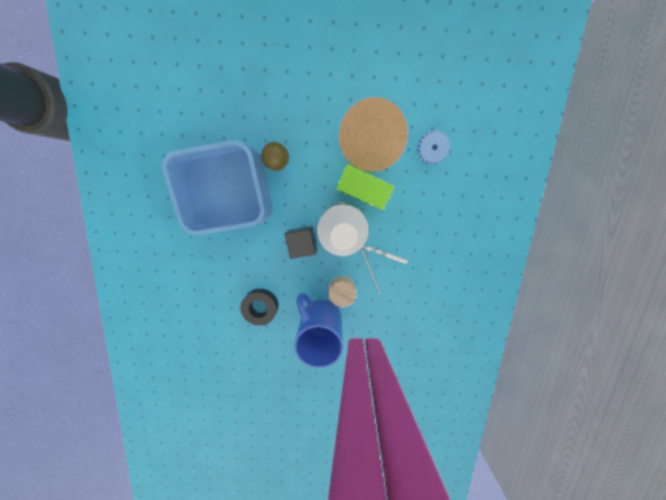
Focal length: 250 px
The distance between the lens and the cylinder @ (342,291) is 39.4 centimetres.
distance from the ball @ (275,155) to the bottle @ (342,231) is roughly 15.7 centimetres
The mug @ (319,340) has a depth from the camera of 42.9 centimetres.
